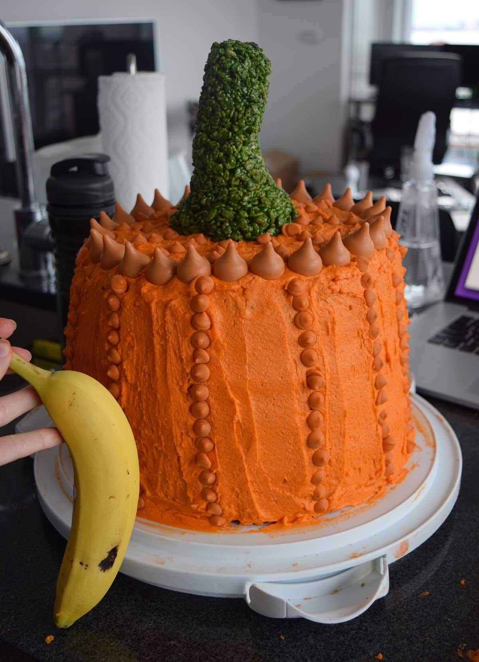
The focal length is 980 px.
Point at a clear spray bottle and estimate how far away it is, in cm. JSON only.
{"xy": [421, 222], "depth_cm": 129.9}
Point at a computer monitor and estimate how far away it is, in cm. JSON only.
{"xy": [76, 72], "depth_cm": 258.9}
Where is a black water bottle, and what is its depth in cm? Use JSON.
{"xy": [76, 214], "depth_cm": 95.6}
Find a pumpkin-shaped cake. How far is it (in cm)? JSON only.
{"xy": [250, 332], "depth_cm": 76.1}
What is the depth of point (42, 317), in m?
1.320
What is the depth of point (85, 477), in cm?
70.2
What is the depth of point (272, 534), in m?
0.789
